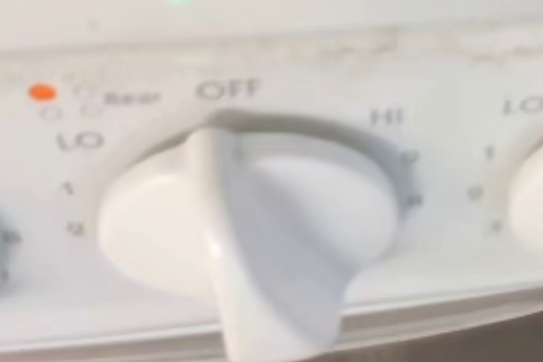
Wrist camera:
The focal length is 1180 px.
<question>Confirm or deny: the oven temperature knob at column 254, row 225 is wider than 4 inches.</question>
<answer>no</answer>
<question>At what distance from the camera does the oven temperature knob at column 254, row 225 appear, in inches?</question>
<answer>7.2 inches</answer>
